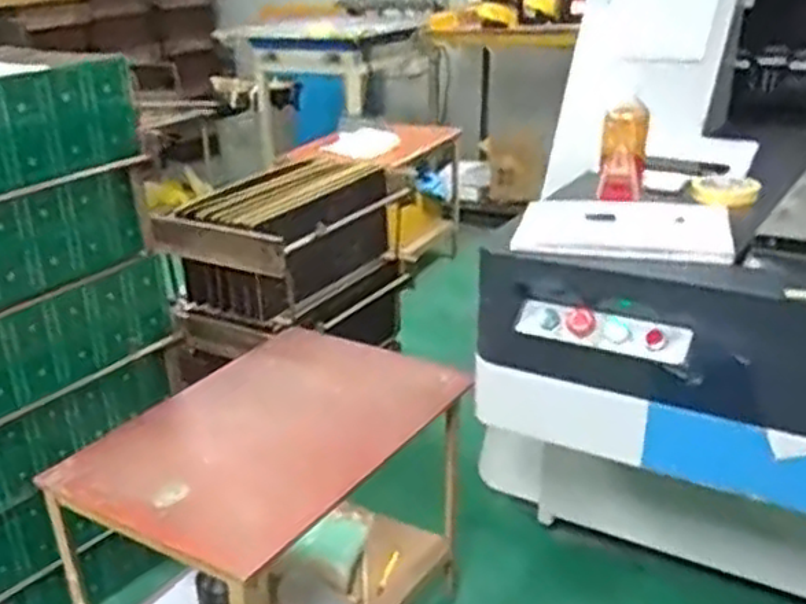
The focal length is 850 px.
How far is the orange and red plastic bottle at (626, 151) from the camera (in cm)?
131.3
